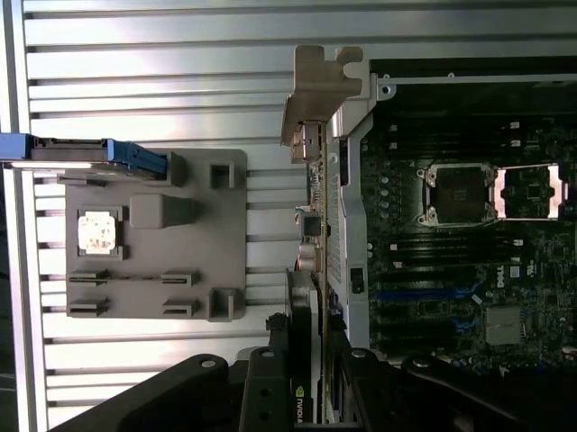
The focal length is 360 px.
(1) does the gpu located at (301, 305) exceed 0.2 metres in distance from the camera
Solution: No.
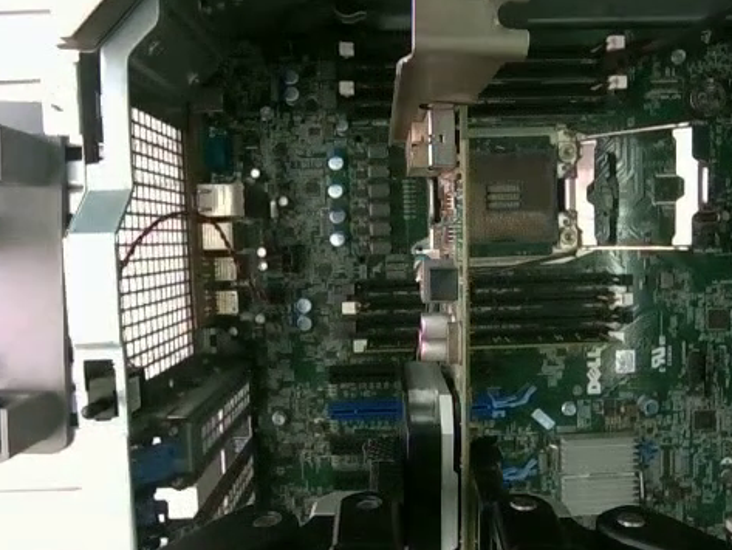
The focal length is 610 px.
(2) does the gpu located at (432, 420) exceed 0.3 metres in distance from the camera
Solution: No.
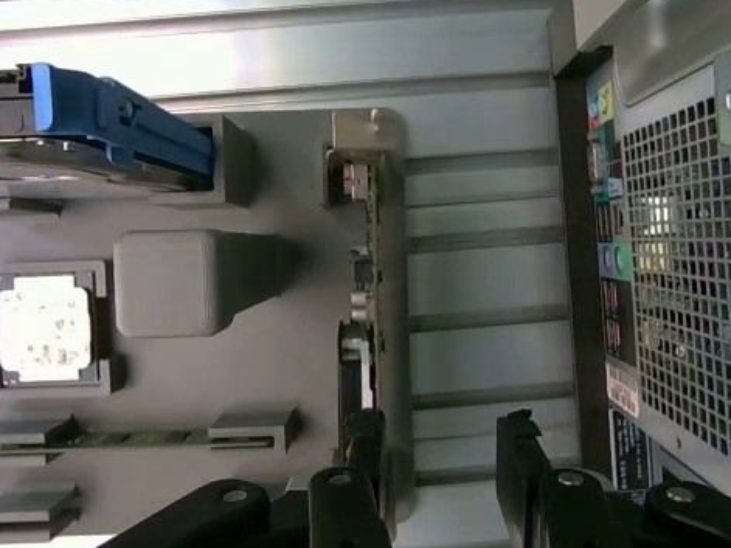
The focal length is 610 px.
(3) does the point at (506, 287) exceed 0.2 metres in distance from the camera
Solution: Yes.
